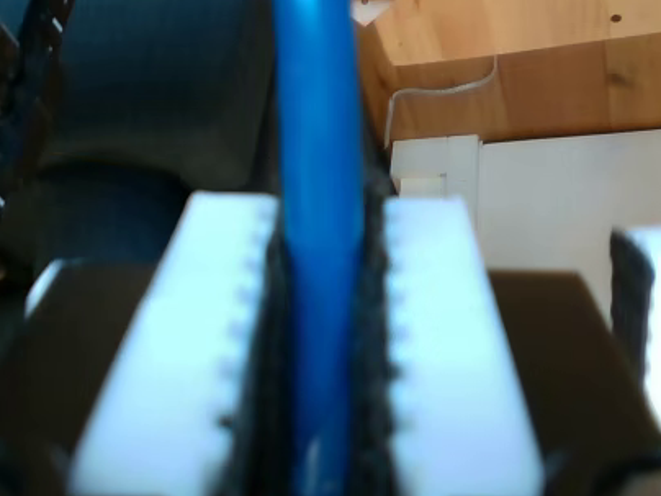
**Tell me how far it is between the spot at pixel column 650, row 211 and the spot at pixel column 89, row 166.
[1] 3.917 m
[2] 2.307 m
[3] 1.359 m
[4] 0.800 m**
3

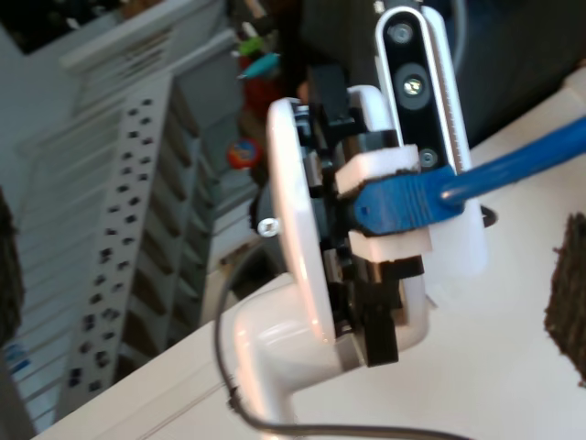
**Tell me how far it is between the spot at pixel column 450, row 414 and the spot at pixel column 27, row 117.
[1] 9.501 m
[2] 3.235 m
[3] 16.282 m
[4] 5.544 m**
2

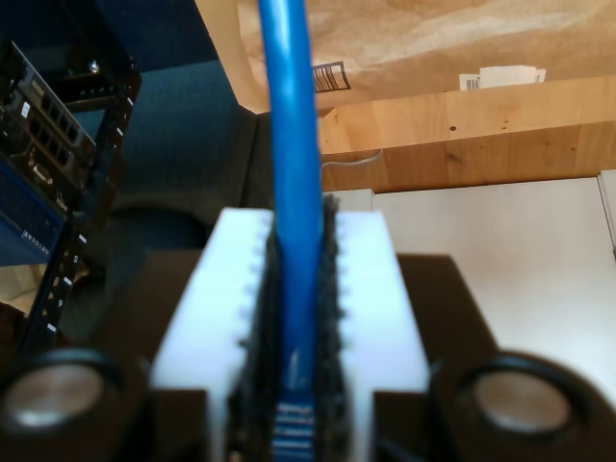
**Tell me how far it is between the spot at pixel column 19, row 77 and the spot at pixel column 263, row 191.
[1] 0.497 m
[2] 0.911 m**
2

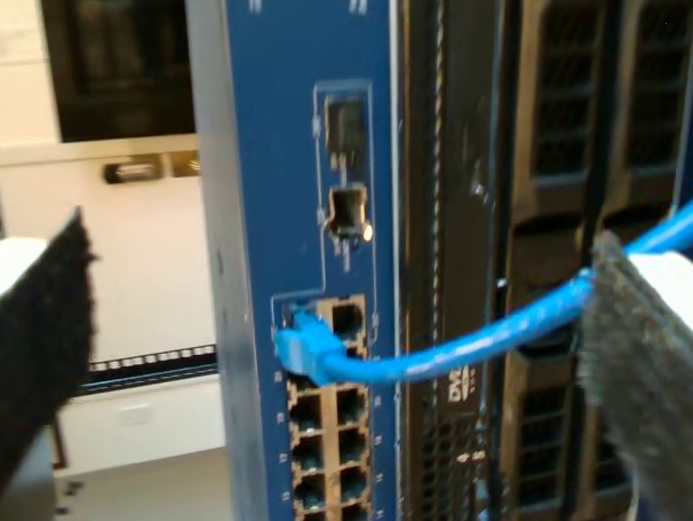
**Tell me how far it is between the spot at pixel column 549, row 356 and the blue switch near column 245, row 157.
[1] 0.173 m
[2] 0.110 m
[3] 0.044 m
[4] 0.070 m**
2

